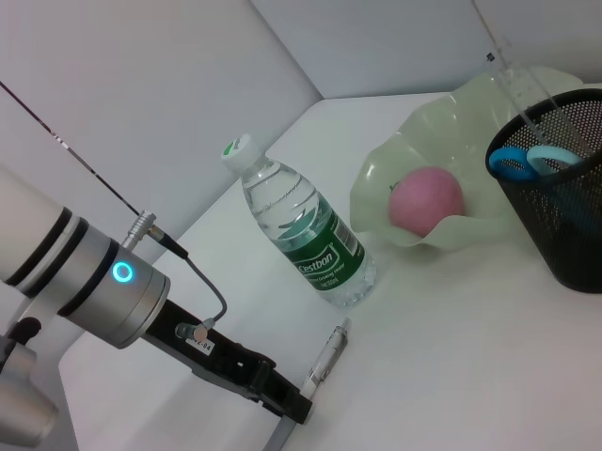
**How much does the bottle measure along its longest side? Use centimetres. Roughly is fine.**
Approximately 18 cm

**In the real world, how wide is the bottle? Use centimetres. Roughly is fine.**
Approximately 6 cm

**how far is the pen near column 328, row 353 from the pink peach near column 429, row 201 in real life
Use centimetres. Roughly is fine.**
Approximately 15 cm

